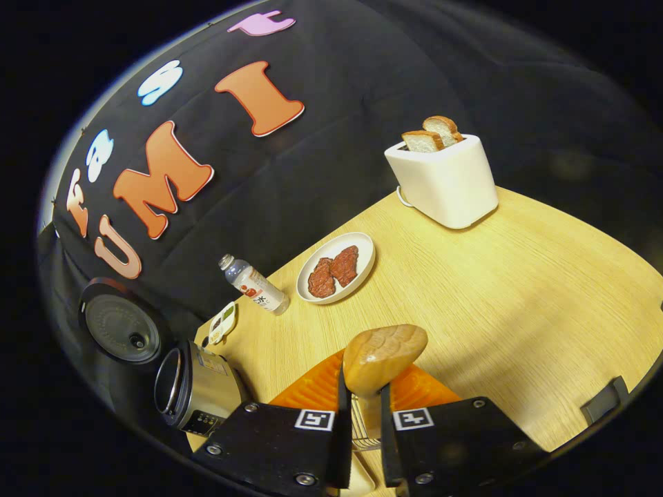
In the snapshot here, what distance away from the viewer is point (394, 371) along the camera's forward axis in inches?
3.55

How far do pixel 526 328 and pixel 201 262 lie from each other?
2.841ft

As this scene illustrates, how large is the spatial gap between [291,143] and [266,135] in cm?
8.4

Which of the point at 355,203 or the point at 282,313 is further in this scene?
the point at 355,203

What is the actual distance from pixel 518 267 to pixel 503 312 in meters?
0.08

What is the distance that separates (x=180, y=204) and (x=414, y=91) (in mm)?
860

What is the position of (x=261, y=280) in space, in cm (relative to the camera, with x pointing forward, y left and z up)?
(46.8, 15.7, -7.9)

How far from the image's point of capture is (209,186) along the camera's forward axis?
1.885 feet

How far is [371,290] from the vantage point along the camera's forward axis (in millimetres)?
375

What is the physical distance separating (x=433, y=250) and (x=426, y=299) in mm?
110

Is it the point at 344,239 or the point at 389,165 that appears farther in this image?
the point at 389,165

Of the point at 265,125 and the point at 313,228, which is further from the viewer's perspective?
the point at 313,228

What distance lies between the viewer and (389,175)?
0.68m

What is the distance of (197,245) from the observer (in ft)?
2.15

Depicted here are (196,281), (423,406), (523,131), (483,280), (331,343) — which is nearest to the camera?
(423,406)

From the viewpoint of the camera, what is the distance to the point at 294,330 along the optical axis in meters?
0.42

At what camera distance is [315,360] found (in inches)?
12.71

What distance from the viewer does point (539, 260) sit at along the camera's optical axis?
0.641 ft

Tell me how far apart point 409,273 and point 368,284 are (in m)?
0.08

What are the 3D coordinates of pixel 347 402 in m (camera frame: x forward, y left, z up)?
(0.079, -0.005, -0.082)

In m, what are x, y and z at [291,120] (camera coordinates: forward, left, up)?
(0.533, 0.129, 0.419)

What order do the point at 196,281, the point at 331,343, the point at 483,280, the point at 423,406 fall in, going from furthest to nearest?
the point at 196,281 > the point at 331,343 > the point at 483,280 > the point at 423,406

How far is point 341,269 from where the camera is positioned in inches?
18.18
